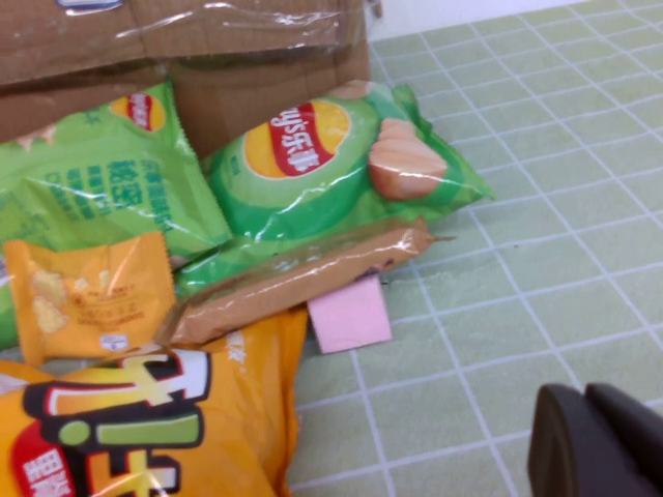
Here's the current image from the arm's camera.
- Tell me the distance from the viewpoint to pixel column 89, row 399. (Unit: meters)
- The camera is 0.226 meters from pixel column 89, row 399.
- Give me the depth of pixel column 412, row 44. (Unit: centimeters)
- Approximately 60.4 centimeters.
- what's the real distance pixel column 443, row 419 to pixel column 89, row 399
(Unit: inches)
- Around 6.0 inches.
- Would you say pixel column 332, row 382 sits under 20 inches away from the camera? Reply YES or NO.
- YES
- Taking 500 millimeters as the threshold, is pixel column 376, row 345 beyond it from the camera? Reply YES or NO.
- NO
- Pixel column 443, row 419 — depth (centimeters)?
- Estimated at 28.6 centimeters.
